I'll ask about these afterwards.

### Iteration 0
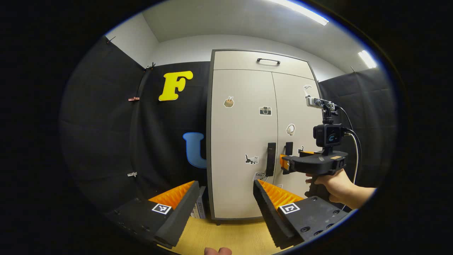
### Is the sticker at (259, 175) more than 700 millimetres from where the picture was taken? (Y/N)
N

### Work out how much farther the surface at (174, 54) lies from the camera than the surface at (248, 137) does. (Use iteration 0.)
411 millimetres


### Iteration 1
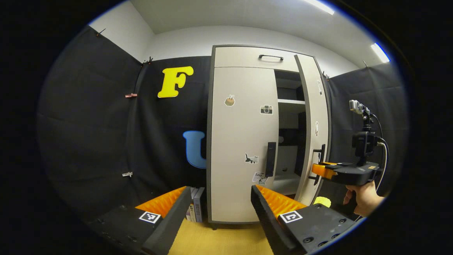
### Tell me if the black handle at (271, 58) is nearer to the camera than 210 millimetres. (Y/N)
N

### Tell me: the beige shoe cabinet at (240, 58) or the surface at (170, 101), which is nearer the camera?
The beige shoe cabinet at (240, 58)

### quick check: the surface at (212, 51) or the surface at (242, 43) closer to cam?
The surface at (212, 51)

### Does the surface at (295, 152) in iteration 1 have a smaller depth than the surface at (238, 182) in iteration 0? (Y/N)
N

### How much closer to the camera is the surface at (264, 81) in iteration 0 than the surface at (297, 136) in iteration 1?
319 millimetres

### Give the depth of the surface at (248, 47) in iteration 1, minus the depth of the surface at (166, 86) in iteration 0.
-300 millimetres

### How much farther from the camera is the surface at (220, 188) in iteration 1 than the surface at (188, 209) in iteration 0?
369 millimetres

